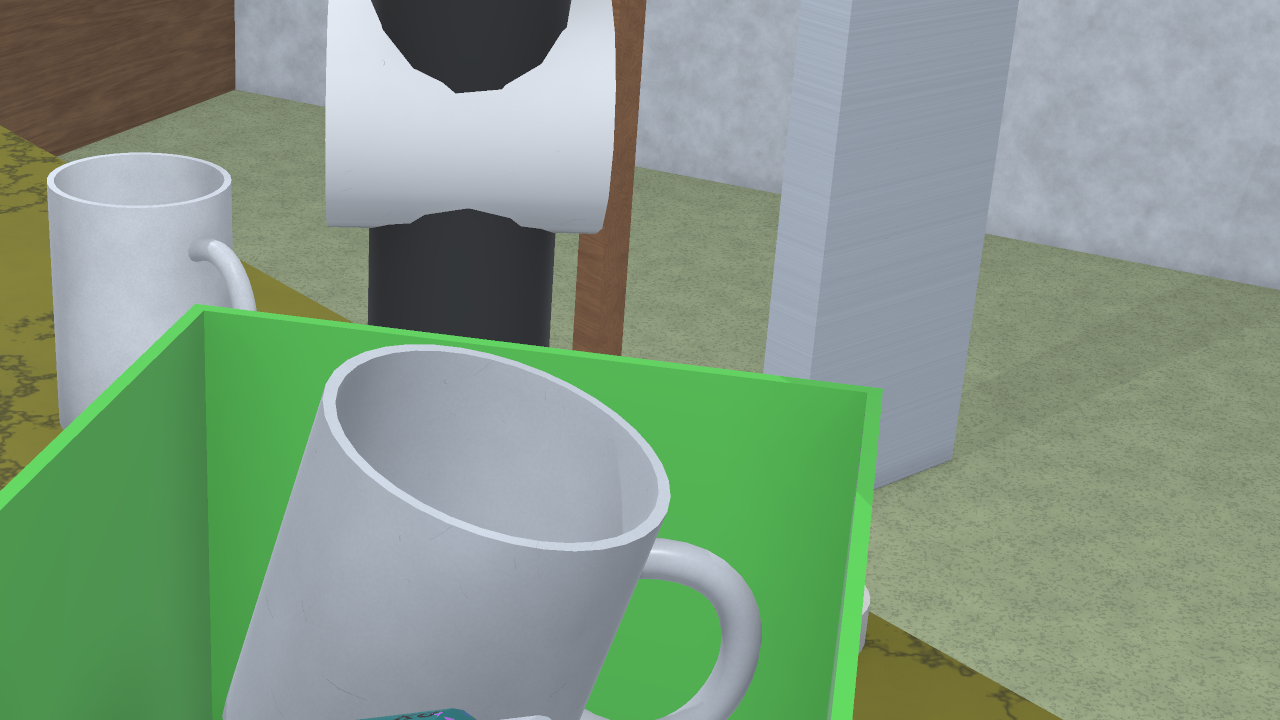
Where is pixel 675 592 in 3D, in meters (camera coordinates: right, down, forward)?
(0.010, 0.068, 0.568)

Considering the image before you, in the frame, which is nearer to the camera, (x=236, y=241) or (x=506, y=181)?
(x=506, y=181)

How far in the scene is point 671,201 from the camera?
413.7 centimetres

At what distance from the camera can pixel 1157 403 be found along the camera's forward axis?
330.0 cm

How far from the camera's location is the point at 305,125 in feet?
14.664

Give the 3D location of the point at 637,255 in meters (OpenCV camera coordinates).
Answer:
(-0.005, -0.206, 3.807)

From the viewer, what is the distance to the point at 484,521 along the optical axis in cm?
50.7

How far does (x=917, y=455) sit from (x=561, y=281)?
0.943 metres

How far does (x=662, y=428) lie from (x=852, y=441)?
5.4 centimetres

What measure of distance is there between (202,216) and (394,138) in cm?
18.7

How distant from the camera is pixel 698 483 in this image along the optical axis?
55.3 cm

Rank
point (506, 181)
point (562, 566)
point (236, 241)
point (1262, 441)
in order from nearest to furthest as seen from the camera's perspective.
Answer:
point (562, 566) < point (506, 181) < point (1262, 441) < point (236, 241)

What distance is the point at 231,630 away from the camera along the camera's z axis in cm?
59.7

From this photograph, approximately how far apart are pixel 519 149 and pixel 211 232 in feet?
0.697

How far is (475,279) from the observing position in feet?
2.304

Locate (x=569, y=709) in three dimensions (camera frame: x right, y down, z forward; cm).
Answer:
(-1.7, 8.3, 45.8)

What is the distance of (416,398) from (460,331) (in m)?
0.225

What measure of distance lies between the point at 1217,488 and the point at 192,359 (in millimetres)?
2667

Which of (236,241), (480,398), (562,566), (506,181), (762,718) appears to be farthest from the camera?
(236,241)

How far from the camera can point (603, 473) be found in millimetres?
486

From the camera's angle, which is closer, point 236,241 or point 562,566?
point 562,566

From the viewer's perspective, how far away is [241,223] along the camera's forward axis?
3821 mm

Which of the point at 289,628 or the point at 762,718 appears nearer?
the point at 289,628
